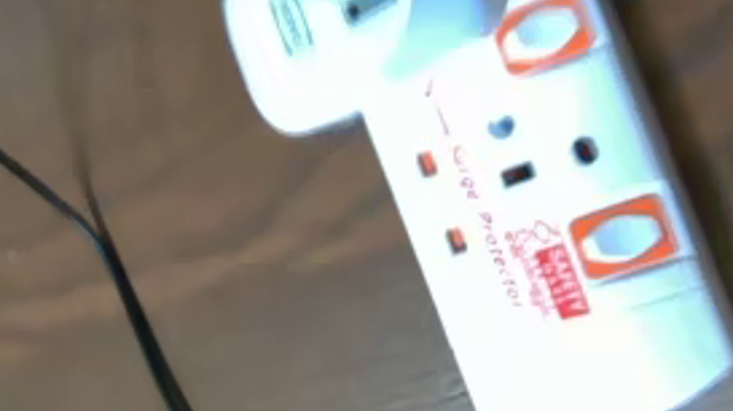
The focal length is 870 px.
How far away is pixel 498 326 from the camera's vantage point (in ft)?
0.817

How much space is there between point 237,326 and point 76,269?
0.085 metres

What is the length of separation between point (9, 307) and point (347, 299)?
0.180m

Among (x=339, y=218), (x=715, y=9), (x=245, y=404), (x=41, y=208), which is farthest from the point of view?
(x=41, y=208)

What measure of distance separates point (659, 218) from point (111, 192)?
0.204 m

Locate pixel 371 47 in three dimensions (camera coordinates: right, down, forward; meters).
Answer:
(0.000, -0.038, 0.214)

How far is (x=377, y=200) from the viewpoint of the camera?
28.6 cm

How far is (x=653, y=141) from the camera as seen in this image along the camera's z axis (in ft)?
0.771

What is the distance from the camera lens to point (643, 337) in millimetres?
231

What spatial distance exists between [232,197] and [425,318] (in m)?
0.081

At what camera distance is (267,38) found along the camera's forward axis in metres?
0.229

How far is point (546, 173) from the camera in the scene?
0.773 feet

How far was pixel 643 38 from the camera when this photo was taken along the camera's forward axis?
244 mm

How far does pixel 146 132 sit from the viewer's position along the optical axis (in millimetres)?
326

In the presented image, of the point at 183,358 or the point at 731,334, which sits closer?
the point at 731,334

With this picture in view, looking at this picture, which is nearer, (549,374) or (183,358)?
(549,374)

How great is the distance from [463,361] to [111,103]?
6.68 inches

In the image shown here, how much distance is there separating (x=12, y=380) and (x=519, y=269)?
0.861 ft

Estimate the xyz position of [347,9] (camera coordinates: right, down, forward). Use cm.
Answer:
(-0.5, -4.7, 21.6)

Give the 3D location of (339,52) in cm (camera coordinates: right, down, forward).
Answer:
(-0.8, -3.8, 21.9)

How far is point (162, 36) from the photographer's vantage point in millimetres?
314

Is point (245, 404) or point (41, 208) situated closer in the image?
point (245, 404)

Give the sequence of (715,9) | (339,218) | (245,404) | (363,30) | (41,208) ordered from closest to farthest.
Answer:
(363,30) < (715,9) < (339,218) < (245,404) < (41,208)
